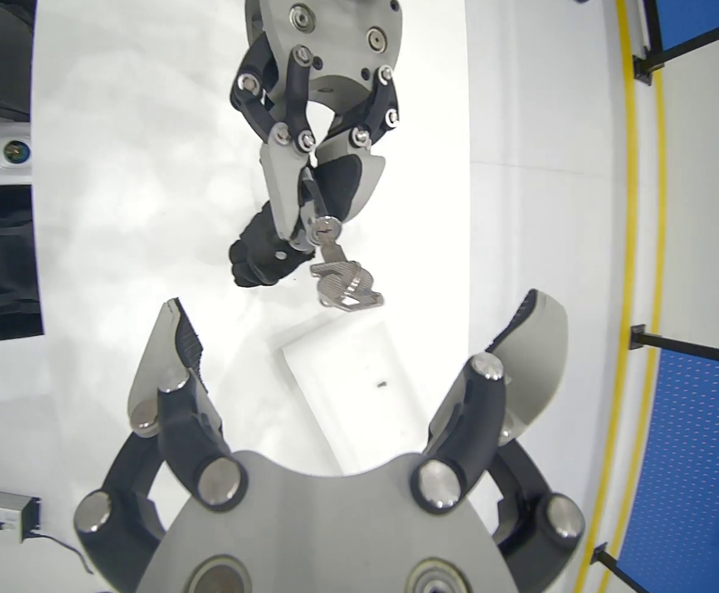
Operator: Which of the surface at x=60, y=415 and the surface at x=27, y=407 is the camera farther from?
[a] the surface at x=27, y=407
[b] the surface at x=60, y=415
Robot: [a] the surface at x=27, y=407
Operator: If I drew a straight line from the surface at x=525, y=258 to the surface at x=60, y=415, how long would it be?
[a] 1525 millimeters
[b] 2365 millimeters
Robot: [a] 1525 millimeters
Operator: The surface at x=618, y=364 is less than 980 millimeters from camera, true?
[a] No
[b] Yes
Robot: [a] No
Operator: In this image, which is closer: the surface at x=78, y=70 or the surface at x=525, y=258?
[a] the surface at x=78, y=70
[b] the surface at x=525, y=258
Robot: [a] the surface at x=78, y=70
Operator: Which is farther away in this picture, the surface at x=118, y=213 or the surface at x=631, y=454?
[a] the surface at x=118, y=213
[b] the surface at x=631, y=454
Robot: [b] the surface at x=631, y=454
